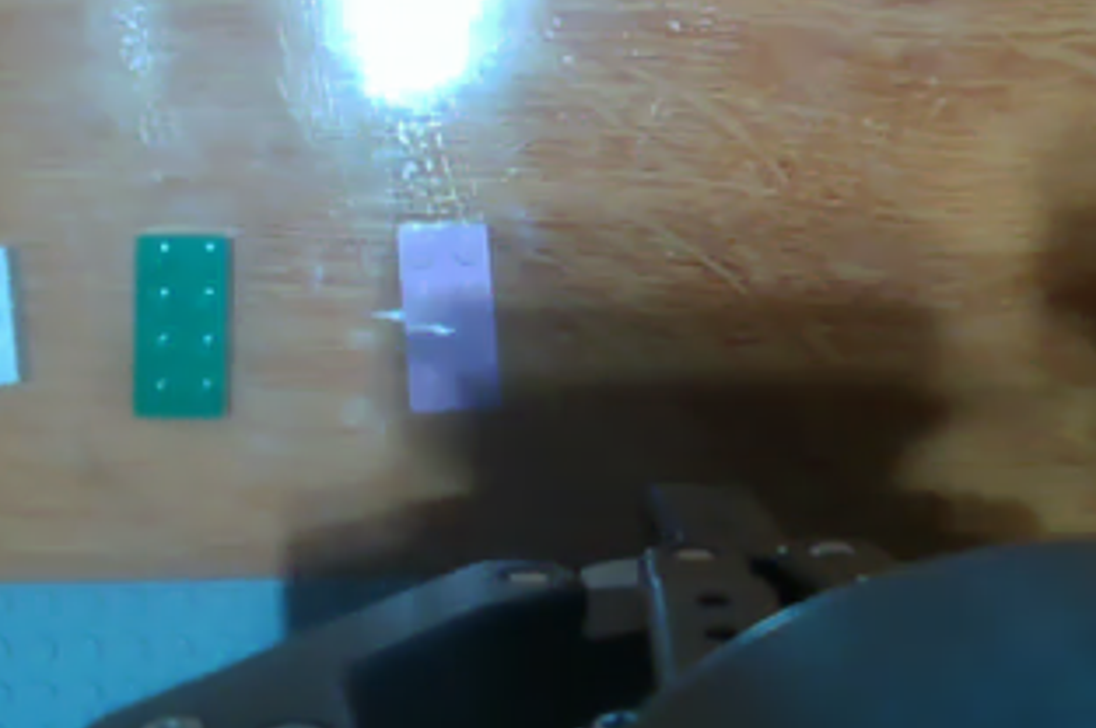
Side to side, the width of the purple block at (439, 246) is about 0.6 in.
